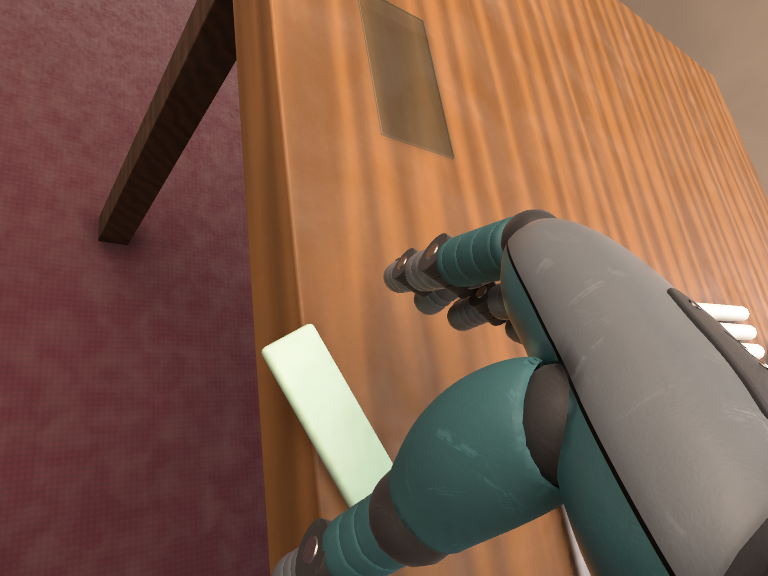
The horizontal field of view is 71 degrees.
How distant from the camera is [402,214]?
30.0 centimetres

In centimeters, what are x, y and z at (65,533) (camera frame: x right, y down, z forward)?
(-46.0, 35.4, 77.1)

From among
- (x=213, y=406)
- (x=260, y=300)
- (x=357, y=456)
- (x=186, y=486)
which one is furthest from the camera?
(x=213, y=406)

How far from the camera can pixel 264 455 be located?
9.84 inches

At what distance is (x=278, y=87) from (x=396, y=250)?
0.105 meters

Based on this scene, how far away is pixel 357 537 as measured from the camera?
127 millimetres

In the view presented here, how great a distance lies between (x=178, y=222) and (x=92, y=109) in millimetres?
269

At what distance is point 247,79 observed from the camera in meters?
0.315

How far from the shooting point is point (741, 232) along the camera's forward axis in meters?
0.679

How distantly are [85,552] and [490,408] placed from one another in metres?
0.894

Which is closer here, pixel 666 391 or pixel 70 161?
pixel 666 391

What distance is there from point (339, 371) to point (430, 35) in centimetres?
27.8

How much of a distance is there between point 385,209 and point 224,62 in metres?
0.426

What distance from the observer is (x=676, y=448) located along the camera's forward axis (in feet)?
0.240

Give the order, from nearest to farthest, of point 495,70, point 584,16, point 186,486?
point 495,70 → point 584,16 → point 186,486

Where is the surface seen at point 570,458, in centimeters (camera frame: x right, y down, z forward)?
(3.0, 2.7, 8.5)

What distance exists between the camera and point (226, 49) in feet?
1.952

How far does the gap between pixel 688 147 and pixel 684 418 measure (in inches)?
28.29

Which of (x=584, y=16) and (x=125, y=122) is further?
(x=125, y=122)

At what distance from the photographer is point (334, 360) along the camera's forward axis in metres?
0.237

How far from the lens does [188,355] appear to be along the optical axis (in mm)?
971

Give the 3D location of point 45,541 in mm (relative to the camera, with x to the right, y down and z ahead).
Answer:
(-478, 358, 754)
